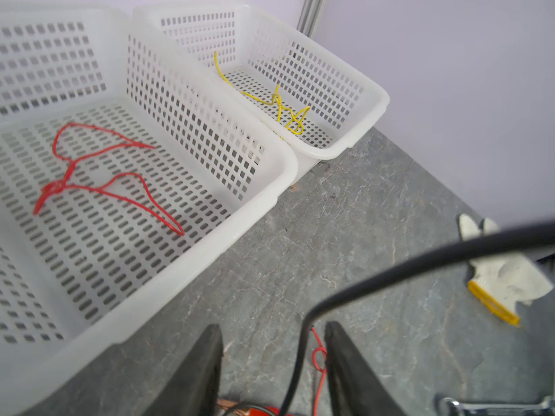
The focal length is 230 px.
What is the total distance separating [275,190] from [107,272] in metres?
0.178

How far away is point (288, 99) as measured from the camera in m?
0.485

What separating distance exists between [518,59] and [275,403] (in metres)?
0.608

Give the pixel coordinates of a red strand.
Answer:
(319, 360)

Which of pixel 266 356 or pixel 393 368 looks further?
pixel 393 368

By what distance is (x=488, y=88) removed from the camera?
0.447 metres

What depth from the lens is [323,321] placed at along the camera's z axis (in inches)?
10.47

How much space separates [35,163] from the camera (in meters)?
0.257

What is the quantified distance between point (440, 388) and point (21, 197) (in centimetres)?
48.7

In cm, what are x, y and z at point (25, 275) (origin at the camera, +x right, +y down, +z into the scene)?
(-21.7, 5.4, 19.4)

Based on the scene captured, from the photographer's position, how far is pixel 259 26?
466 mm

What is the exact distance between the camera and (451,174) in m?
0.538

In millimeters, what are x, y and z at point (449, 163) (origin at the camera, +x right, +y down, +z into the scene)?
(381, -93, 532)

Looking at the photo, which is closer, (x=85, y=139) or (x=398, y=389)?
(x=398, y=389)

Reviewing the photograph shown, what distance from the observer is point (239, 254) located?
28.0 cm

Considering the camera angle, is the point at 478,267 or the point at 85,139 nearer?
the point at 85,139

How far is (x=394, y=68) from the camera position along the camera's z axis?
534mm

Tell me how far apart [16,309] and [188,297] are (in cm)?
12.3

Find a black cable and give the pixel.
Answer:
[405, 271]
